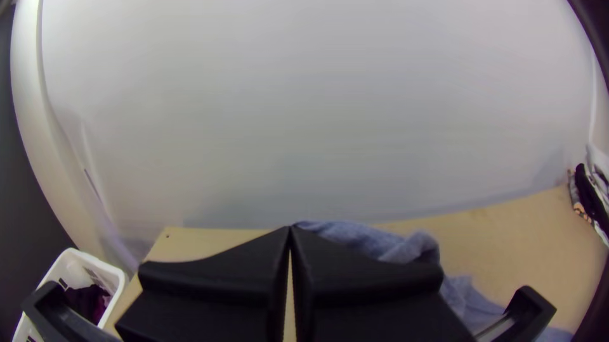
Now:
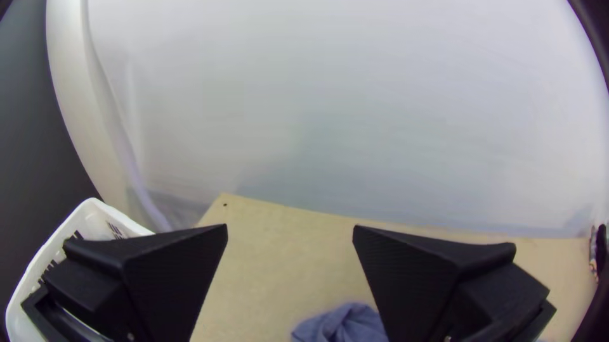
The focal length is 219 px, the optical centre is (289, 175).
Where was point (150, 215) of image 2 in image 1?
[123, 259]
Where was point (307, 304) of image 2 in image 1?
hidden
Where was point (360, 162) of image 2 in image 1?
[275, 178]
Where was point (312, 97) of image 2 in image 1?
[219, 131]
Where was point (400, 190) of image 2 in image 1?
[323, 196]
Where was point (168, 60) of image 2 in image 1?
[110, 119]
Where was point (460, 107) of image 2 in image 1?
[356, 102]
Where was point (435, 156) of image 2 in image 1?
[345, 155]
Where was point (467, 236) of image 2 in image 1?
[398, 225]
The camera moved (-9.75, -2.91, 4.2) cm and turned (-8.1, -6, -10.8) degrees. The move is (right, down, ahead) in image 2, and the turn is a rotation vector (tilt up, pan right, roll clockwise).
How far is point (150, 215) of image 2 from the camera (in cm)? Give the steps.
Same point in image 1: (123, 259)
Lens distortion: too large to triangulate
Depth ≈ 69.6 cm
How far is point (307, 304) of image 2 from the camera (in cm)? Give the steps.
Same point in image 1: hidden, so can't triangulate
Depth ≈ 21.8 cm
